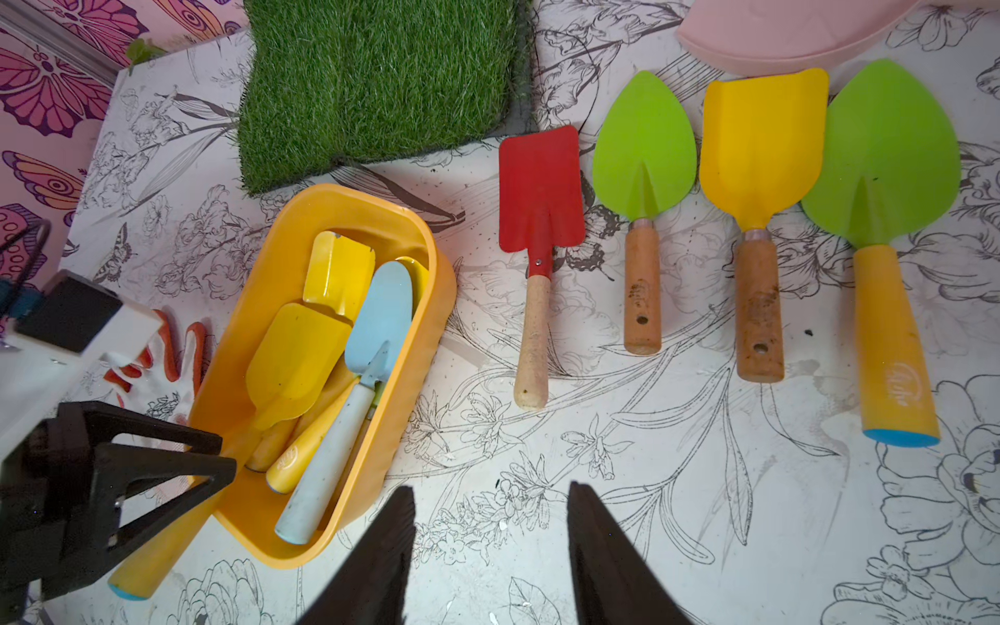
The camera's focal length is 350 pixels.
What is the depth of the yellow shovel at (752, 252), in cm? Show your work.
Real size ≈ 18.6 cm
Edges: (741, 377), (768, 76)
Apparent size = √((768 − 741)² + (377 − 76)²) = 302 px
Distance from the camera = focal length × real size ÷ apparent size = 350 × 18.6 ÷ 302 = 21.6 cm
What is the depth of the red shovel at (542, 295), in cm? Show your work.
Real size ≈ 19.9 cm
Edges: (542, 132), (542, 407)
Apparent size = 407 − 132 = 275 px
Distance from the camera = focal length × real size ÷ apparent size = 350 × 19.9 ÷ 275 = 25.3 cm
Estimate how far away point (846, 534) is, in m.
0.193
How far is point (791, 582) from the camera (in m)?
0.196
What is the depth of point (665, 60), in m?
0.279
